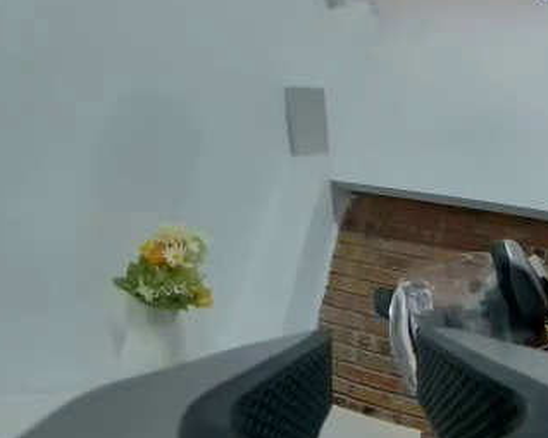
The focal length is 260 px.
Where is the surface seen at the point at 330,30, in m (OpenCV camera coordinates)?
(0.163, -0.735, 0.874)

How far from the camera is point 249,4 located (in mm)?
618

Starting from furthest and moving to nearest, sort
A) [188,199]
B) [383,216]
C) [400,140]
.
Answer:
[383,216] → [400,140] → [188,199]

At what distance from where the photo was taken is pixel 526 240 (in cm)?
58.4

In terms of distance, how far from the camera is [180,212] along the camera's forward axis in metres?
0.627

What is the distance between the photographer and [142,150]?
0.526 metres

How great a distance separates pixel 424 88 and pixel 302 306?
90.6 cm

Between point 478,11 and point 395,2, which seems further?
point 395,2

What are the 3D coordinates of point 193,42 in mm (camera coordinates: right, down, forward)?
(-203, -380, 544)

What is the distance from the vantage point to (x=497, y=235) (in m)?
0.648

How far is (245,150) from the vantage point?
758 millimetres

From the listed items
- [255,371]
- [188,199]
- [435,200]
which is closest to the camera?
[255,371]

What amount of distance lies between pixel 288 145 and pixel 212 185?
1.111ft

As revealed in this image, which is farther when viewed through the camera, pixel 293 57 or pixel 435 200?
pixel 293 57

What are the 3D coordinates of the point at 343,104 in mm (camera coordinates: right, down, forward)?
(229, -416, 872)

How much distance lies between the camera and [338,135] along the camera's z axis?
87.2 cm

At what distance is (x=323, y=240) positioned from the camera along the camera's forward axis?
2.964ft

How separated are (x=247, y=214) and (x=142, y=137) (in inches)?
14.52

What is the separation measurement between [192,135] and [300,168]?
1.279 ft

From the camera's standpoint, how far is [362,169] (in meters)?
0.840

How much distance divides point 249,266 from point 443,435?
0.784 metres

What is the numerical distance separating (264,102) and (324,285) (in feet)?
2.130
